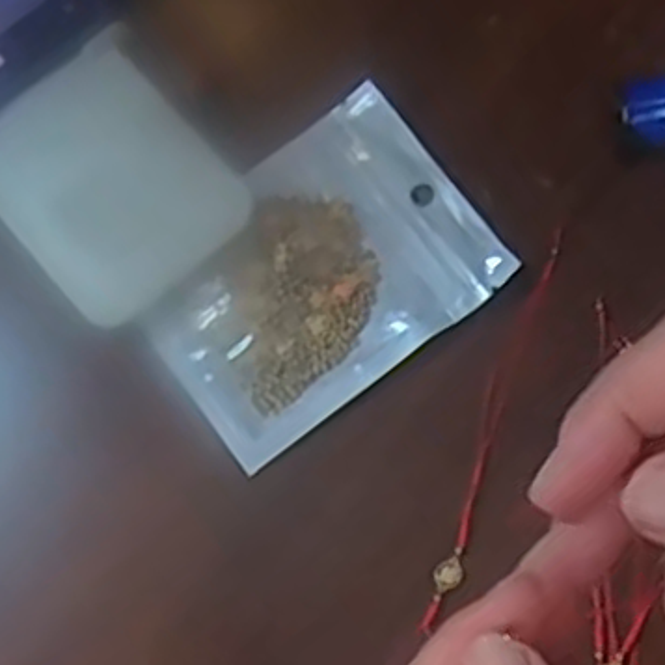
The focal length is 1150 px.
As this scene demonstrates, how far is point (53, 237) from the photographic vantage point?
38.7 cm

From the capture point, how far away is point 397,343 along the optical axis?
0.365m

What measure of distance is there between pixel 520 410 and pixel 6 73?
177 millimetres

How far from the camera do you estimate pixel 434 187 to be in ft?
1.247

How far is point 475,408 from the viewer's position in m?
0.356

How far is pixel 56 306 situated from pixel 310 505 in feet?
0.344

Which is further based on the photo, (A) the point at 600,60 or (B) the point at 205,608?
(A) the point at 600,60

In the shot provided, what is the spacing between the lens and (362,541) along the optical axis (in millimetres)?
350

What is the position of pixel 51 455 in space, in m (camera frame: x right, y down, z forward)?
(-0.088, 0.040, 0.375)

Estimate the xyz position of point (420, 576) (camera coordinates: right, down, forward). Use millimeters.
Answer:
(26, 74, 345)

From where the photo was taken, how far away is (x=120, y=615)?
1.172 feet

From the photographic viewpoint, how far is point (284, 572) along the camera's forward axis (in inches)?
13.81

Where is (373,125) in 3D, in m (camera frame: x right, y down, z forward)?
(0.014, -0.067, 0.389)

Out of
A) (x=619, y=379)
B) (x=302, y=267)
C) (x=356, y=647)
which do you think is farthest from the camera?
(x=302, y=267)

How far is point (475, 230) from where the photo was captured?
0.373 metres

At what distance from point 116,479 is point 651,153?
0.656 ft

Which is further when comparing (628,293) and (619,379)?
(628,293)

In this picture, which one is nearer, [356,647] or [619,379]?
[619,379]

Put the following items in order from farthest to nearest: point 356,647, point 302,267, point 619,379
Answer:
point 302,267 → point 356,647 → point 619,379

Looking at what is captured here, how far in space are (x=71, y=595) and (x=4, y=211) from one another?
0.125 m

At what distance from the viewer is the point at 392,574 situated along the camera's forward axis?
0.346 metres

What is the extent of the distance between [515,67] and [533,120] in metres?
0.020

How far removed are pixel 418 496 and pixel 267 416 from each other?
0.054 metres
